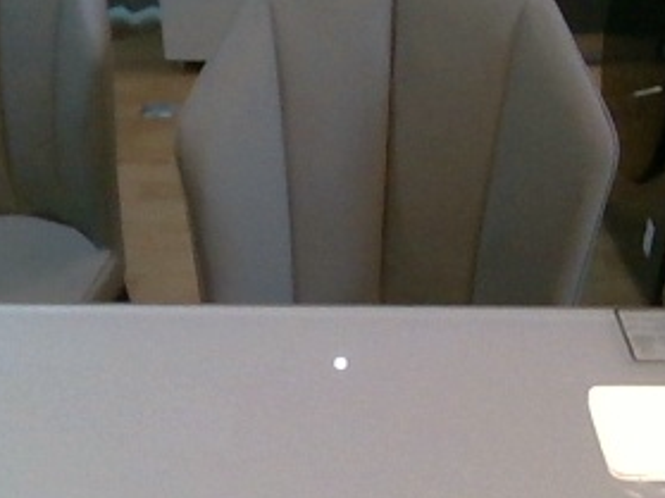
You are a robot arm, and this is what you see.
What's the as-the-crow-flies distance from the spot at (296, 165) to the spot at (585, 156)?
A: 0.307 metres
B: 0.667 metres

A

How far does the camera sit from the spot at (303, 208)?
A: 5.106 metres
B: 2.345 metres
C: 1.077 metres
D: 11.116 metres

C

By how much does the camera's distance to the spot at (63, 34) exceed its distance to the spot at (601, 163)?
A: 0.301 metres
B: 0.200 metres

A

What's the camera depth reading for the spot at (632, 439)?
A: 0.662 metres
B: 0.399 metres

A

